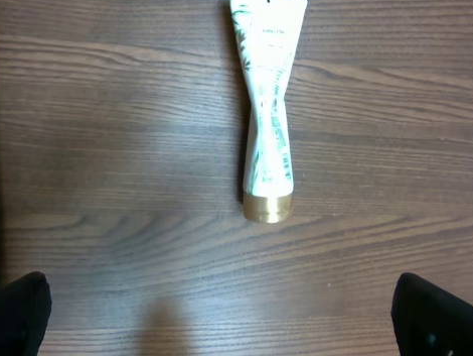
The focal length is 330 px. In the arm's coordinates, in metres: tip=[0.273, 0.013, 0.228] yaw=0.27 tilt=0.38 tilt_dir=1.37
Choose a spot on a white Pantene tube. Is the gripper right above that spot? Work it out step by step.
White Pantene tube: pixel (267, 13)
Where the gripper would land: (172, 180)
Error right in the image ≈ 0.080 m
Error up in the image ≈ 0.150 m
Image right, in the arm's axes = (cos(yaw), sin(yaw)) = (cos(0.27), sin(0.27)) = (0.964, 0.267)
Image up, in the arm's axes = (-sin(yaw), cos(yaw)) = (-0.267, 0.964)
Move = error right × image right + error up × image up = 0.080 × (0.964, 0.267) + 0.150 × (-0.267, 0.964) = (0.037, 0.166) m
New position = tip + move = (0.273, 0.013) + (0.037, 0.166) = (0.310, 0.179) m
Length of the move = √(0.037² + 0.166²) = 0.170 m
Lined up (within 0.02 m)? 0.170 ≥ 0.02, so no
